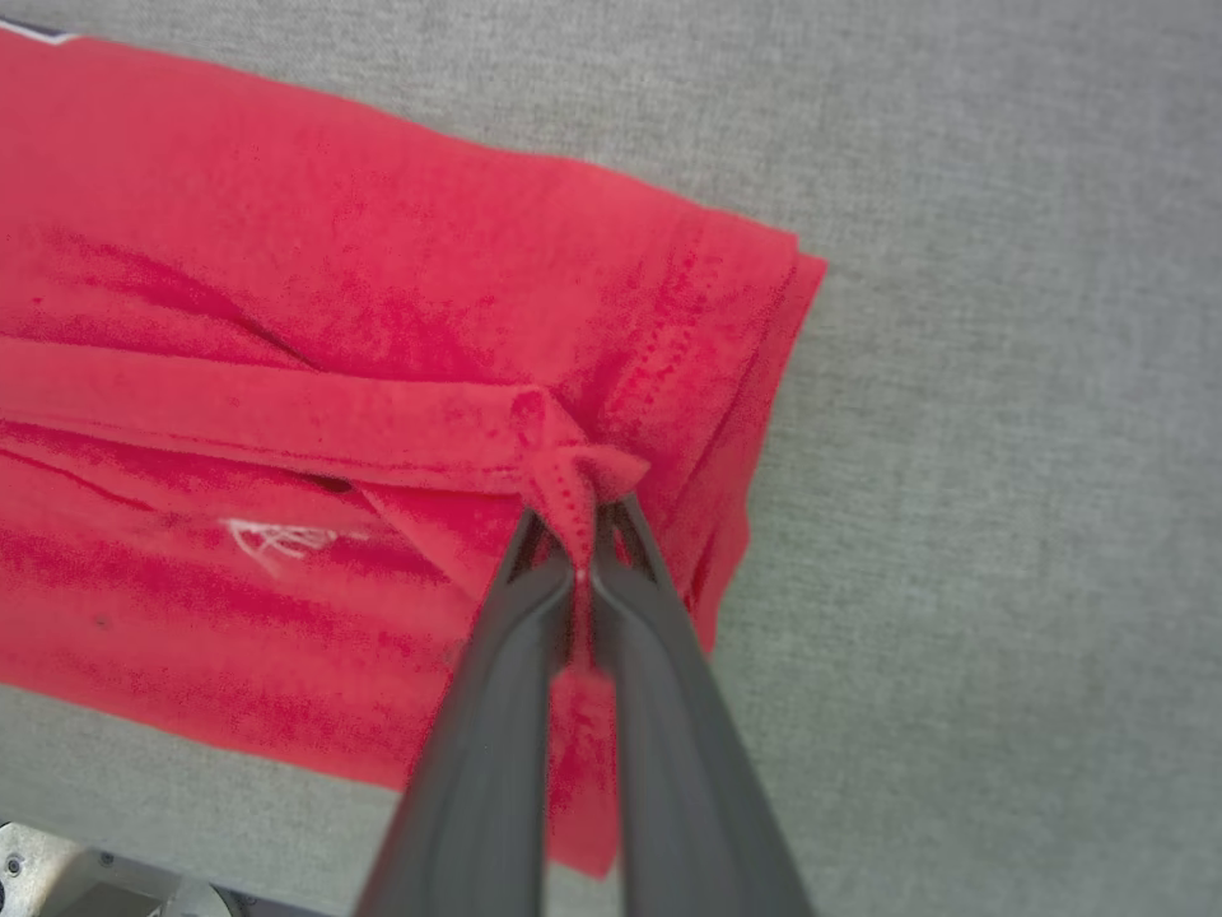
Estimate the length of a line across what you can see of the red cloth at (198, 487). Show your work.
True size ~ 13.5 cm
Endpoints: (137, 720), (304, 91)
Size in the image = sqrt((304 - 137)**2 + (720 - 91)**2) = 651 px
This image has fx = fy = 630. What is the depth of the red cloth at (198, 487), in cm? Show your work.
Distance from the camera = focal length * true size / size in the image = 630 * 13.5 / 651 = 13.1 cm
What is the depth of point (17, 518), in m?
0.129
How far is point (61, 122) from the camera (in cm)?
12.2
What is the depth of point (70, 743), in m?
0.140
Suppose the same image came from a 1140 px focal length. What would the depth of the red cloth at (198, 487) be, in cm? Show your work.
Distance from the camera = focal length * true size / size in the image = 1140 * 13.5 / 651 = 23.6 cm
